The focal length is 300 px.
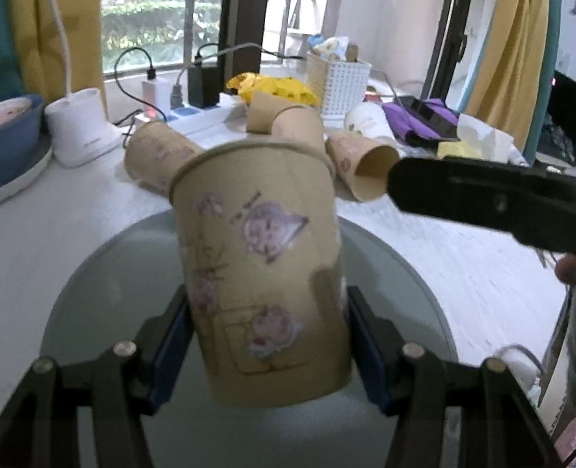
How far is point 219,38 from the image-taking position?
0.516 metres

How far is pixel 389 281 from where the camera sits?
0.251 meters

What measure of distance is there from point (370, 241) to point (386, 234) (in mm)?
29

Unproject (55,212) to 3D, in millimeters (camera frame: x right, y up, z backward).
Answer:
(-248, 20, -244)

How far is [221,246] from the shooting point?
89 millimetres

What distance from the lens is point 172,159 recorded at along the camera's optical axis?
10.29 inches

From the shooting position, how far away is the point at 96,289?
0.193 meters

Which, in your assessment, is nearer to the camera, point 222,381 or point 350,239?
point 222,381

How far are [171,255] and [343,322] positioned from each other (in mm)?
184

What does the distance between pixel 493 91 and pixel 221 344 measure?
3.958 ft

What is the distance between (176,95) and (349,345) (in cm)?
44.7

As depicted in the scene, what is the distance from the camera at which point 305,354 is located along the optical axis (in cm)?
8.4

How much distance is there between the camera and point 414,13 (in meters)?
0.773

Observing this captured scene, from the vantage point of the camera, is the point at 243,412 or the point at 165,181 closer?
the point at 243,412

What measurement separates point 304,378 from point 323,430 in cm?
10.4

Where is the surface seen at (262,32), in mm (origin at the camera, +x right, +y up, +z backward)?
(-43, 399, -486)

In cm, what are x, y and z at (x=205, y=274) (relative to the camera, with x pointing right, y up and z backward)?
(-2.6, -1.3, -9.0)

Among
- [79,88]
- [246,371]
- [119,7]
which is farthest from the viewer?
[119,7]

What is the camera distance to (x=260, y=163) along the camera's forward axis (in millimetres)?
92

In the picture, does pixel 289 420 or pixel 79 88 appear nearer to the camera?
pixel 289 420

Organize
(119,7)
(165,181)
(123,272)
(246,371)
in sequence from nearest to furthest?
(246,371) < (123,272) < (165,181) < (119,7)

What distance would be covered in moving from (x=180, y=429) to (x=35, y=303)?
15.2 centimetres

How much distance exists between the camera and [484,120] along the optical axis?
2.906 ft
